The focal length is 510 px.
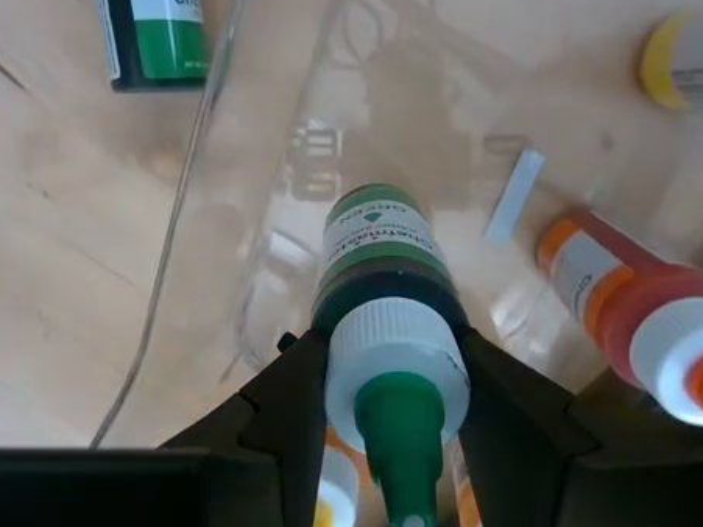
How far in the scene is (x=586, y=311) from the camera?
0.15 metres

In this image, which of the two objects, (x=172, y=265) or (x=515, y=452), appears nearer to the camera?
(x=515, y=452)

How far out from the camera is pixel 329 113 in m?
0.20

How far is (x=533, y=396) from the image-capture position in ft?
0.24

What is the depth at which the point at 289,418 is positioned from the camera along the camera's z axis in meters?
0.07

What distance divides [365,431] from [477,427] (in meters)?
0.02

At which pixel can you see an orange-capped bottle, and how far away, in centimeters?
[655,329], 12.3 centimeters

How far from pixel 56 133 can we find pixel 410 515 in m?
0.22

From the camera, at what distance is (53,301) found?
0.24m

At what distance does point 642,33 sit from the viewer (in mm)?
182

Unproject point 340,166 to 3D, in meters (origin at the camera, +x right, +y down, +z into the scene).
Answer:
(-0.005, -0.040, 0.206)

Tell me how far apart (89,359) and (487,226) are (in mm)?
199

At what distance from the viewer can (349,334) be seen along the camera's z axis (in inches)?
3.65

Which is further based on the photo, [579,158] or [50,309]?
[50,309]

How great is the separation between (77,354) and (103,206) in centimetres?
7.9

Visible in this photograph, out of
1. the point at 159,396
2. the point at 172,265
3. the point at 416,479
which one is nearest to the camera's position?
the point at 416,479

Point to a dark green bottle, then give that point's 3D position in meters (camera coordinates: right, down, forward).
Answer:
(382, 267), at (0.007, 0.001, 0.107)

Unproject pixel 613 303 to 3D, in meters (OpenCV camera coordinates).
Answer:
(0.072, 0.011, 0.140)

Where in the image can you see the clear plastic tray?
(306,134)

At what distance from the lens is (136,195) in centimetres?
21.8
